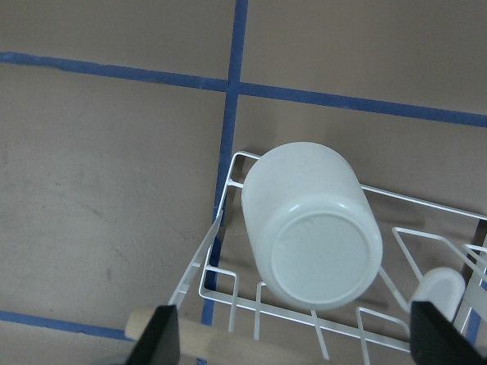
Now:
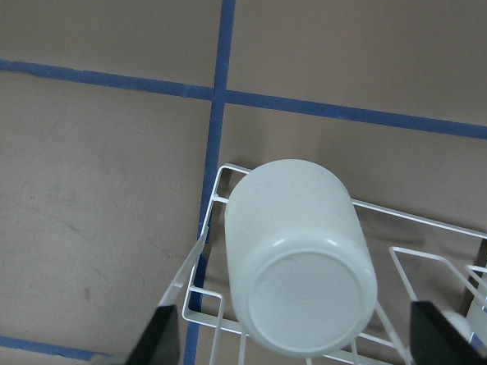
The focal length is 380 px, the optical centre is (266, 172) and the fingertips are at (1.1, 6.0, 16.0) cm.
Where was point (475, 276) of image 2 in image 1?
[473, 253]
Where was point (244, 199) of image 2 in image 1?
[262, 175]
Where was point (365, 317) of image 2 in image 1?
[372, 273]
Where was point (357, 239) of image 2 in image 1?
[364, 204]
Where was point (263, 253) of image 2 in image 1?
[282, 217]
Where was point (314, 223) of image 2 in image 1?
[327, 191]
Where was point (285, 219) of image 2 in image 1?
[300, 188]
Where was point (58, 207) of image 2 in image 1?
[82, 192]
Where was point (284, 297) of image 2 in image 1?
[301, 255]
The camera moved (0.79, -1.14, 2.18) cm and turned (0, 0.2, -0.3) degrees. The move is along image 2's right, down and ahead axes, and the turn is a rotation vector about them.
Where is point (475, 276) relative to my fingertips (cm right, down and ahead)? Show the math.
In image 1: (473, 253)
Lens distortion: small
With the camera's turn undone = (473, 253) rotated by (0, -0.2, 0.3) degrees = (471, 254)
Disparity in y = 254 - 276 = -22 px
Pixels from centre = 254 - 172 = 82 px
Depth = (focal length * move down - pixels from centre * move ahead) / disparity = (380 * (-1.14) - 82 * 2.18) / (-22) = (-433.2 - 178.76) / (-22) = -611.96 / (-22) = 27.8 cm
Right of the camera = (x - centre x) * depth / focal length = (475 - 266) * 27.8 / 380 = 15.3 cm
Down from the camera = (y - centre y) * depth / focal length = (276 - 172) * 27.8 / 380 = 7.6 cm
From the fingertips = (right, down, depth) - fingertips = (15.3, 7.6, 27.8) - (1.1, 6.0, 16.0) = (14.2, 1.6, 11.8) cm
Would closing now pinch that exact spot? no
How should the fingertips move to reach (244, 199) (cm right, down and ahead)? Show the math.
In image 1: (262, 175)
Lens distortion: small
With the camera's turn undone = (262, 175) rotated by (0, -0.2, 0.3) degrees = (261, 175)
Disparity in y = 175 - 199 = -24 px
Pixels from centre = 175 - 172 = 3 px
Depth = (focal length * move down - pixels from centre * move ahead) / disparity = (380 * (-1.14) - 3 * 2.18) / (-24) = (-433.2 - 6.54) / (-24) = -439.74 / (-24) = 18.3 cm
Right of the camera = (x - centre x) * depth / focal length = (244 - 266) * 18.3 / 380 = -1.1 cm
Down from the camera = (y - centre y) * depth / focal length = (199 - 172) * 18.3 / 380 = 1.3 cm
From the fingertips = (right, down, depth) - fingertips = (-1.1, 1.3, 18.3) - (1.1, 6.0, 16.0) = (-2.2, -4.7, 2.3) cm
Would closing now pinch that exact spot? no
